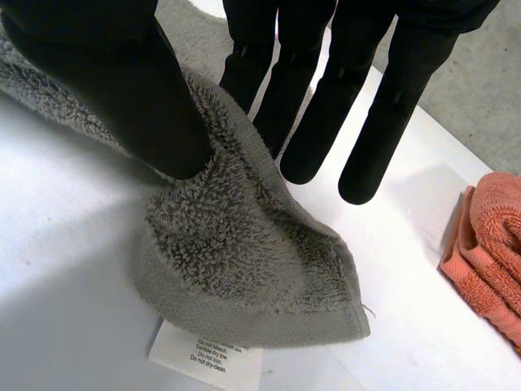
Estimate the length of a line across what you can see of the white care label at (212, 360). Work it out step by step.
True size ~ 4.7 cm
Edge pixels: (152, 342), (260, 375)
Apparent size = sqrt((260 - 152)**2 + (375 - 342)**2) = 113 px
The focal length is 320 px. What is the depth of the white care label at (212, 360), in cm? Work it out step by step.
Depth = focal length * true size / apparent size = 320 * 4.7 / 113 = 13.3 cm
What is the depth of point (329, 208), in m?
0.23
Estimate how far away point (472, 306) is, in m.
0.23
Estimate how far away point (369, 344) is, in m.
0.17
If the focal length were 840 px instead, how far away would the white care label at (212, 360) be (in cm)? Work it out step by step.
Depth = focal length * true size / apparent size = 840 * 4.7 / 113 = 34.9 cm
